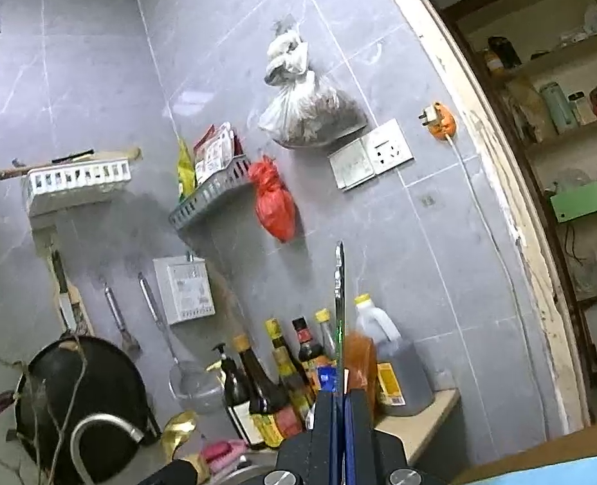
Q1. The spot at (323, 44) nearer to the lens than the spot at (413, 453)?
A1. no

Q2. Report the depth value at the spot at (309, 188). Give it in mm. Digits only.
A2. 878

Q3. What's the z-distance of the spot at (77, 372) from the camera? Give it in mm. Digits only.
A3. 622

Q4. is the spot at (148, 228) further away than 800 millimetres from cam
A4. yes

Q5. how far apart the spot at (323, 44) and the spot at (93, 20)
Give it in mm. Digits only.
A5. 854

